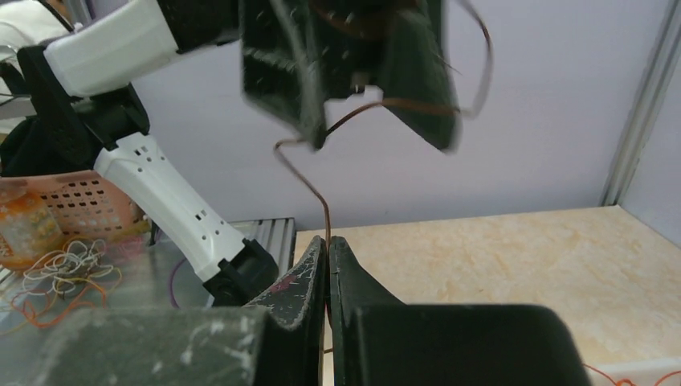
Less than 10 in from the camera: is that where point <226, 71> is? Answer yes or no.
no

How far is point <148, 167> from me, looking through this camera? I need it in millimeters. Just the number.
408

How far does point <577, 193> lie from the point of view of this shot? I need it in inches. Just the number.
31.1

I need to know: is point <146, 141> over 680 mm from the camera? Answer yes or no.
no

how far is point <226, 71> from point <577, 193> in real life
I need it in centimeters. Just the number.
80.2

